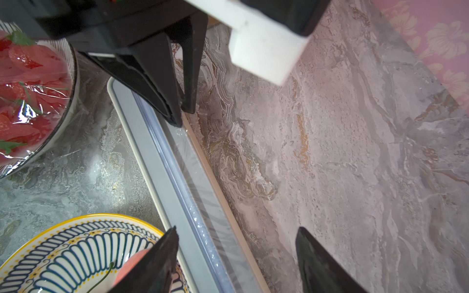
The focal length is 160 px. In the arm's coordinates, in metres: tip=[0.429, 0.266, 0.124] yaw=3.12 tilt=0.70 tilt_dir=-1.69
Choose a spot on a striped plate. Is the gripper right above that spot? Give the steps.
Striped plate: pixel (62, 263)
Where the gripper would land: (230, 220)
Gap right in the picture ≈ -0.173 m
Gap up in the picture ≈ -0.048 m
Picture right, in the arm's axes = (cos(yaw), sin(yaw)) = (cos(3.12), sin(3.12)) = (-1.000, 0.022)
Picture up, in the arm's axes = (-sin(yaw), cos(yaw)) = (-0.022, -1.000)
Move = gap right × picture right + gap up × picture up = -0.173 × (-1.000, 0.022) + (-0.048) × (-0.022, -1.000) = (0.174, 0.044) m
New position = tip + move = (0.429, 0.266) + (0.174, 0.044) = (0.603, 0.310) m
Length of the move = √(0.174² + 0.044²) = 0.179 m
Lined up (within 0.02 m)? 0.179 ≥ 0.02, so no
